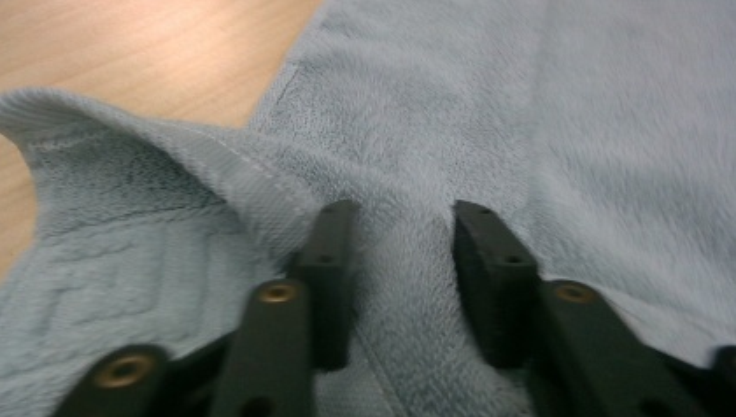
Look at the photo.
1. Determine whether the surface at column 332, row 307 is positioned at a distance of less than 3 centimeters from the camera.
No
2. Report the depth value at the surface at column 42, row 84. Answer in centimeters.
~14 centimeters
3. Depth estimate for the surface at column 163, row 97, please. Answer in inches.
~6 inches
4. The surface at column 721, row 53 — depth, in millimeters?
~191 millimeters
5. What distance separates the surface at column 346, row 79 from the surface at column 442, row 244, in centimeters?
~9 centimeters
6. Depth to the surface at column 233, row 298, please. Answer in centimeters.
~9 centimeters
